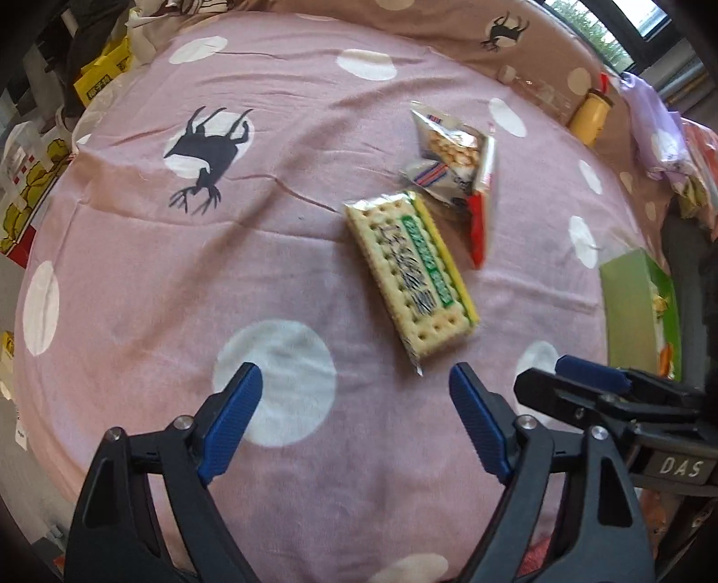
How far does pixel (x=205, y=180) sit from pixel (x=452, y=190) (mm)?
around 167 millimeters
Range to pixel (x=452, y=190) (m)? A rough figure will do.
around 0.17 meters
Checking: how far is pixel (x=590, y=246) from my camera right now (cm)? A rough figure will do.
around 25 centimeters
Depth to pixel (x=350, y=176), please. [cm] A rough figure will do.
around 18 centimeters
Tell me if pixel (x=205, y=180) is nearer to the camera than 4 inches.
no
